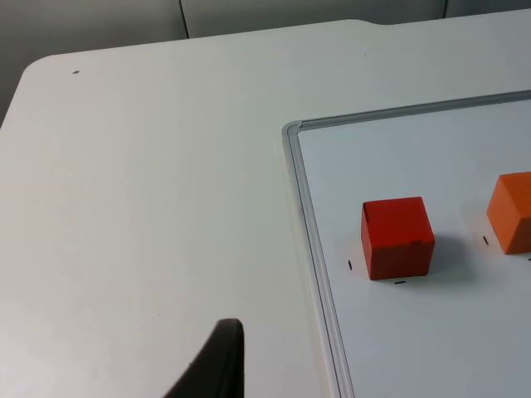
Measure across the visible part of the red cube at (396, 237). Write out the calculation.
True size ≈ 6.8 cm
Edges: (393, 199), (401, 277)
Size in pixels = √((401 - 393)² + (277 - 199)²) = 78 px
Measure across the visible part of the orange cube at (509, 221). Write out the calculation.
True size ≈ 7.1 cm
Edges: (509, 173), (509, 254)
Size in pixels = 254 - 173 = 81 px
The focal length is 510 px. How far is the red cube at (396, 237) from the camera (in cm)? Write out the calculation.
Depth = focal length × true size / size in pixels = 510 × 6.8 / 78 = 44.5 cm
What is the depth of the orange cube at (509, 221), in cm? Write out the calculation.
Depth = focal length × true size / size in pixels = 510 × 7.1 / 81 = 44.7 cm
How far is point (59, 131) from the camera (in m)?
0.633
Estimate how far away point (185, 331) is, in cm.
43.6
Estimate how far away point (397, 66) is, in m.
0.665
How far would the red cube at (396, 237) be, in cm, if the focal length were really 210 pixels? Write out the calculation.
Depth = focal length × true size / size in pixels = 210 × 6.8 / 78 = 18.3 cm
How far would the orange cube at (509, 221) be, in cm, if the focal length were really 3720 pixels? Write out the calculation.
Depth = focal length × true size / size in pixels = 3720 × 7.1 / 81 = 326.1 cm
